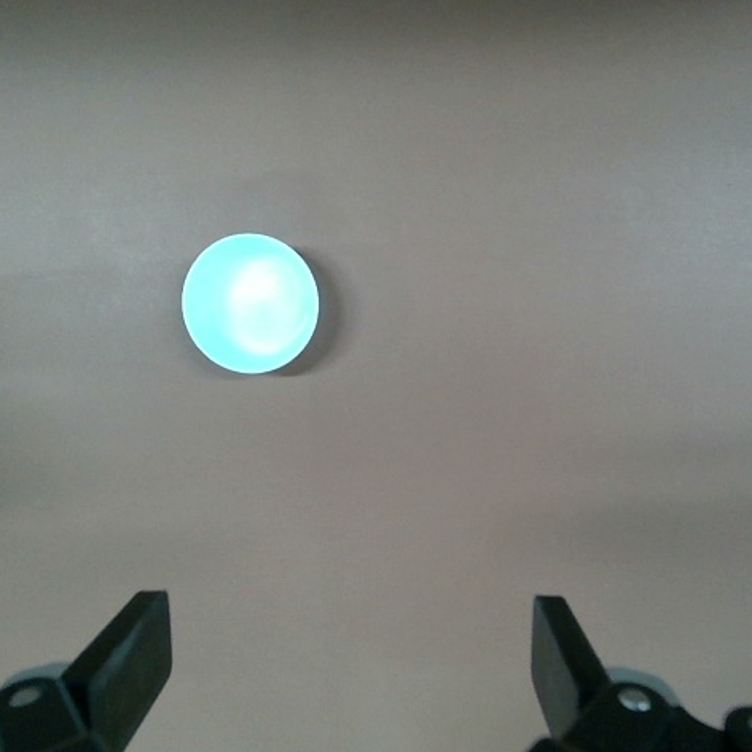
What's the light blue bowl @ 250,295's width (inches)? 4.7 inches, roughly.
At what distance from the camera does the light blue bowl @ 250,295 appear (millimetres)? It's 562 millimetres away.
